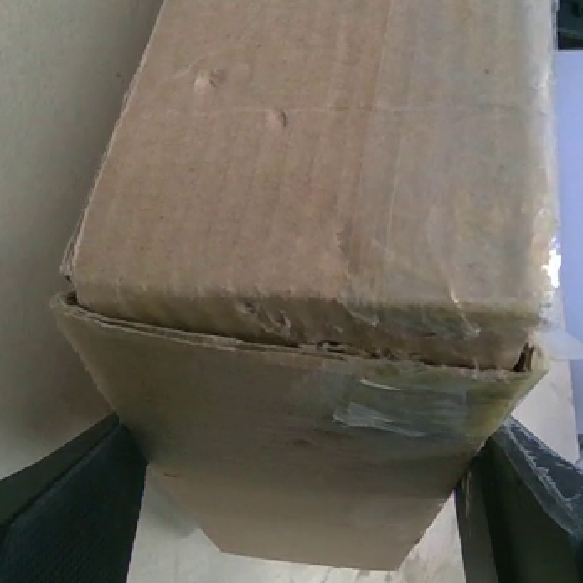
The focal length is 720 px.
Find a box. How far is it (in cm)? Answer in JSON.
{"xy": [305, 307], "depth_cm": 8.5}
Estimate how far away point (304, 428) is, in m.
0.109
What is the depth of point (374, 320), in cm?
8.5
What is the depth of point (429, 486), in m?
0.129
